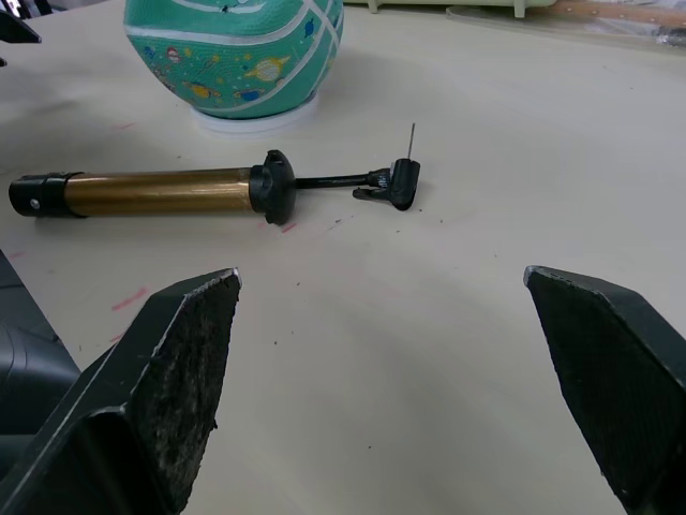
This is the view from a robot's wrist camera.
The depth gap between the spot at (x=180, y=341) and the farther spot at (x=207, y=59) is 8.6 in.
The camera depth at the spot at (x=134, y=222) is 10.7 in.
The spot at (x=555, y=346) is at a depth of 3.5 in.
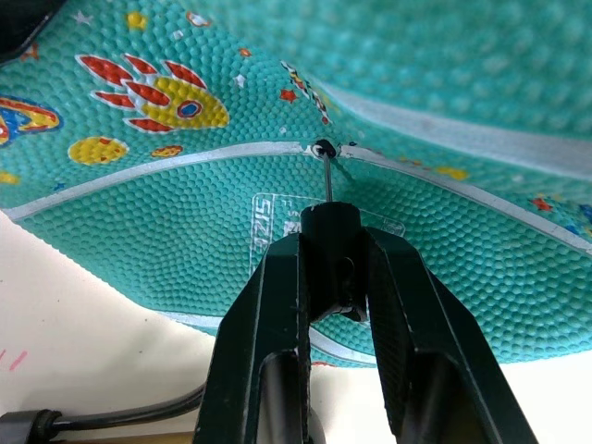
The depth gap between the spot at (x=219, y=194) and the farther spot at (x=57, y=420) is 3.8 in.
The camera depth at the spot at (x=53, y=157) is 3.6 in.
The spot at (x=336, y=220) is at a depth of 3.6 in.
